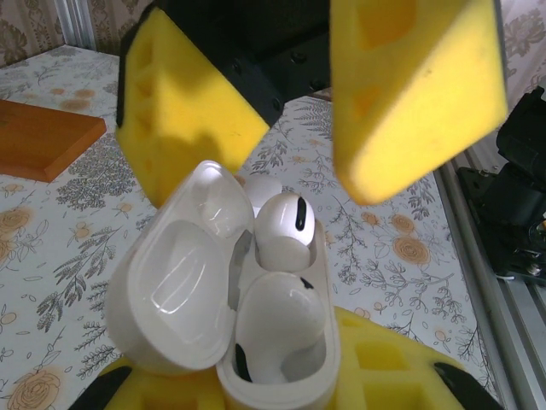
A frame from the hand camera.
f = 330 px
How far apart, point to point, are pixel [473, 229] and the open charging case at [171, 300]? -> Estimated: 0.420 metres.
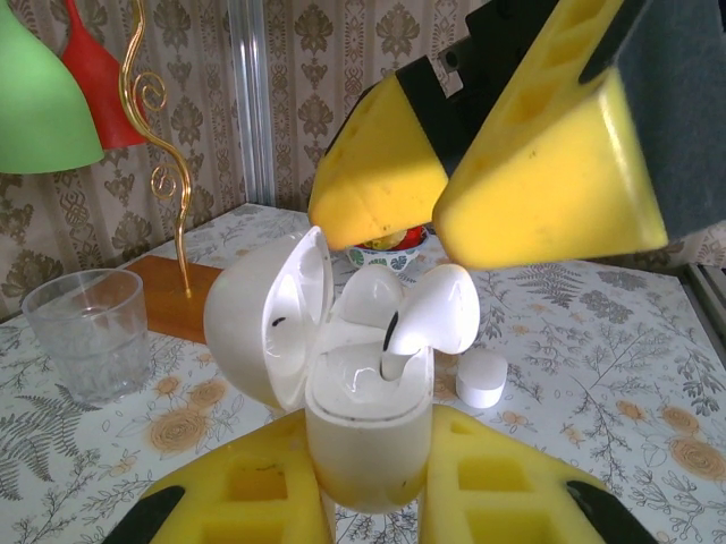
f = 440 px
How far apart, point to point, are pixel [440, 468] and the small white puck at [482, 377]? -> Estimated: 0.319 metres.
